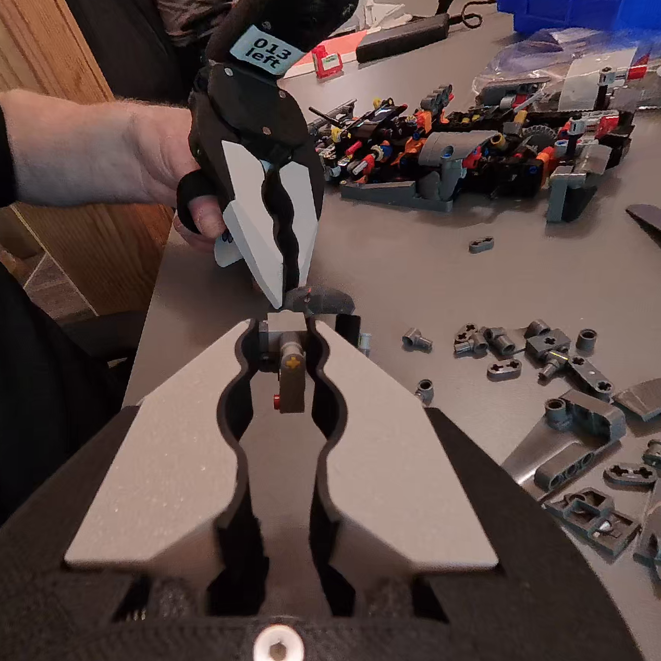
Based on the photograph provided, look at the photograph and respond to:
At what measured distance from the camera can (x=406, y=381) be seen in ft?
0.736

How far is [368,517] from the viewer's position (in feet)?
0.224

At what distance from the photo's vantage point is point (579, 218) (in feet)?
0.954

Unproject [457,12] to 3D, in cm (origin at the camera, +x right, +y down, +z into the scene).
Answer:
(20.0, -51.6, 77.0)

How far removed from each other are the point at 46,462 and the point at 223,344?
0.691ft

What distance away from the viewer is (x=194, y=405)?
89 mm

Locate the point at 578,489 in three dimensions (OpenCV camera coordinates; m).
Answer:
(0.094, 0.063, 0.169)

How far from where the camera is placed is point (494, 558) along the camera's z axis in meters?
0.065

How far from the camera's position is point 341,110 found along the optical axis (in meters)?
0.444

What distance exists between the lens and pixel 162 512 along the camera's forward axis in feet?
0.213

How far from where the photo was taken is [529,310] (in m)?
0.243

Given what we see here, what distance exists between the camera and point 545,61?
452 mm

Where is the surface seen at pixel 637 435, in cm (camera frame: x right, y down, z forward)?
(12.1, 4.4, 18.2)
